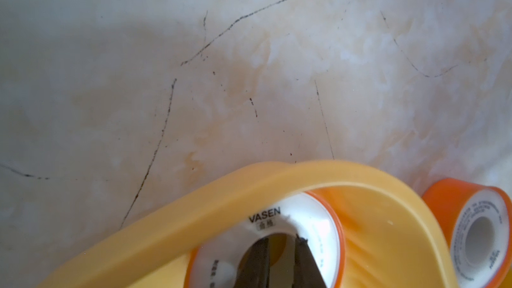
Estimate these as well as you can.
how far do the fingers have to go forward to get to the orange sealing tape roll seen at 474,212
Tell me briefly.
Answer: Roughly 3.9 cm.
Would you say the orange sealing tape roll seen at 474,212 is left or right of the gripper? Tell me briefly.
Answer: Right, no doubt.
